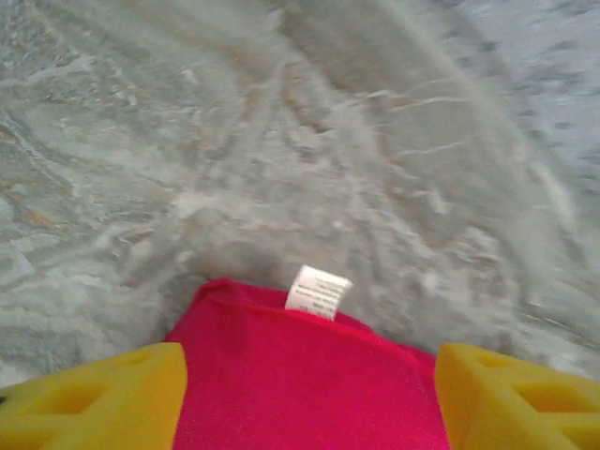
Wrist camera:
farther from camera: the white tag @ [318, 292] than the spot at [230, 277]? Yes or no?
no
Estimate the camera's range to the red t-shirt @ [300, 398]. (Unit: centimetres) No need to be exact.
roughly 18 cm
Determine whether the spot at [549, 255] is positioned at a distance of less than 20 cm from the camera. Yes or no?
no
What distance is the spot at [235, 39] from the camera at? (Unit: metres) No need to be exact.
roughly 0.24 m
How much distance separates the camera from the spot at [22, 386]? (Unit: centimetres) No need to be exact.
roughly 7 cm
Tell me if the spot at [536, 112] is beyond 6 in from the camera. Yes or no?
yes
